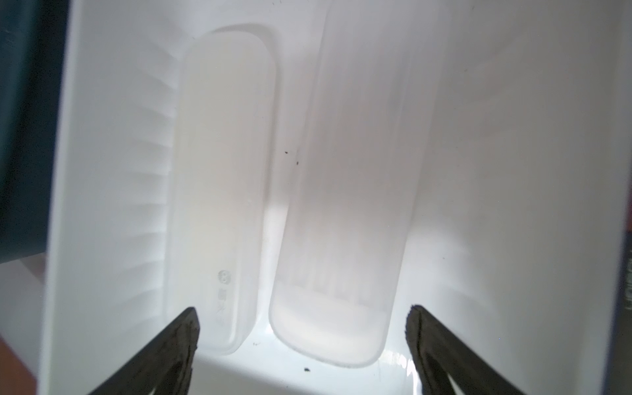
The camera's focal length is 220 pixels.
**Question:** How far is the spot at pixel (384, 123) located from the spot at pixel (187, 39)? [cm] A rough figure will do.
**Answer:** 16 cm

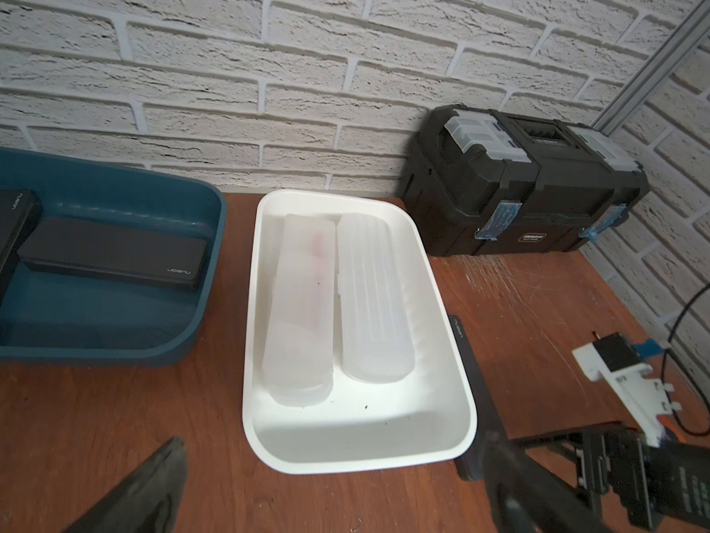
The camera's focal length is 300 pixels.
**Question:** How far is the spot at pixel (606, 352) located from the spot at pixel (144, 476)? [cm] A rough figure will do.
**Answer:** 40 cm

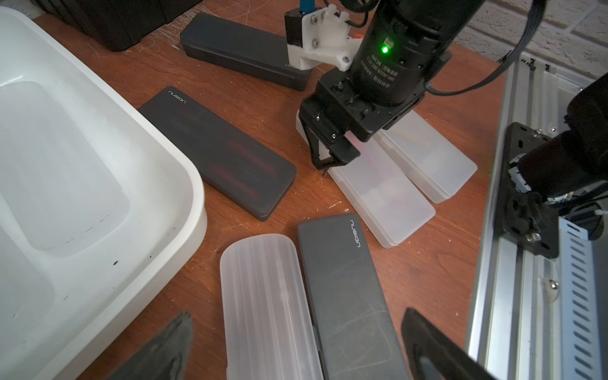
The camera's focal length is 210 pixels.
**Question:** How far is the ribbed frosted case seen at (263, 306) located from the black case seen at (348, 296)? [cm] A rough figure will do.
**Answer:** 8 cm

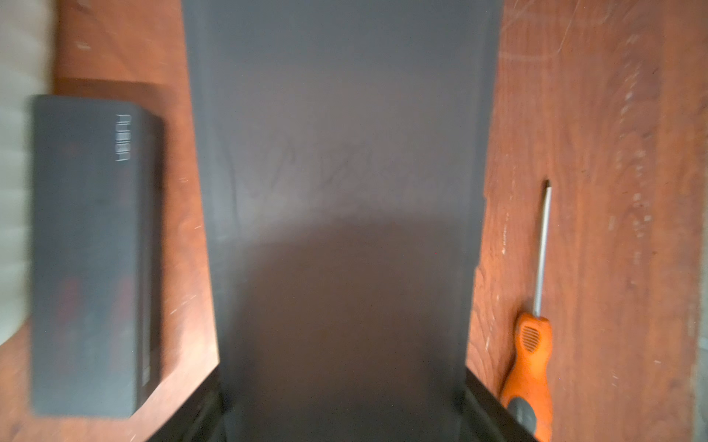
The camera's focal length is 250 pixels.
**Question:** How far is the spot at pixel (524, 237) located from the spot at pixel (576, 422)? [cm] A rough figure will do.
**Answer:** 16 cm

